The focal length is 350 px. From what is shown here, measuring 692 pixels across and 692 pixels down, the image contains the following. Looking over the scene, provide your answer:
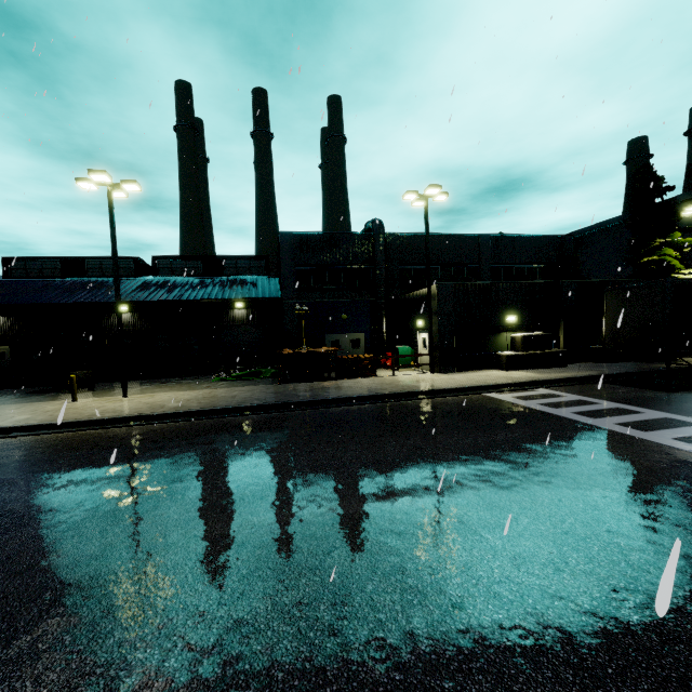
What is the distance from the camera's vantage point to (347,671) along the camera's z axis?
2.89 meters

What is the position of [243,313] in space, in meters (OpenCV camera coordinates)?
(-9.37, -3.02, 31.73)

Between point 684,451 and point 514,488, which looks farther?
point 684,451

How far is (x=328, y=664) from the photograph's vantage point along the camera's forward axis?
296 cm

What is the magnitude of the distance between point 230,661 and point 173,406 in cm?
1199

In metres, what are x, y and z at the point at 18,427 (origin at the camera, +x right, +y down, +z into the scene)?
(-10.69, 2.67, 11.31)

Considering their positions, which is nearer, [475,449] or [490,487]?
[490,487]

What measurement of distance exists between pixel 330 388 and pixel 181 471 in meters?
8.97

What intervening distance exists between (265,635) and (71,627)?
2.00 m

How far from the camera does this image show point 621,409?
35.7 feet

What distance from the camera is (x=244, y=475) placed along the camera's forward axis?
7105 millimetres

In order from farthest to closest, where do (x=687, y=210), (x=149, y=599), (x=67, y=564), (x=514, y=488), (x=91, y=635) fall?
(x=687, y=210) → (x=514, y=488) → (x=67, y=564) → (x=149, y=599) → (x=91, y=635)

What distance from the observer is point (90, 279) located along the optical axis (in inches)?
1143

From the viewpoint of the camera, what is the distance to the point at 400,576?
3973 mm

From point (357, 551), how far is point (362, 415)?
719 cm

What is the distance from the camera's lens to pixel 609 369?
17859 millimetres

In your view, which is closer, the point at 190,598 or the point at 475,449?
the point at 190,598

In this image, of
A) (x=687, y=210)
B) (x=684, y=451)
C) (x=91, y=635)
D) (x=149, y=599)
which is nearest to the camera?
(x=91, y=635)

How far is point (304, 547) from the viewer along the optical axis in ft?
15.1

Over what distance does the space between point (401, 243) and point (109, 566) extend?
1028 inches

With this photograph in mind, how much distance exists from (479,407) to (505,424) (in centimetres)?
224

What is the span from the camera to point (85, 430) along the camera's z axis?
1137cm

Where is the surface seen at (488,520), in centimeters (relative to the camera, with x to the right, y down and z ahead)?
(207, 254, 503)
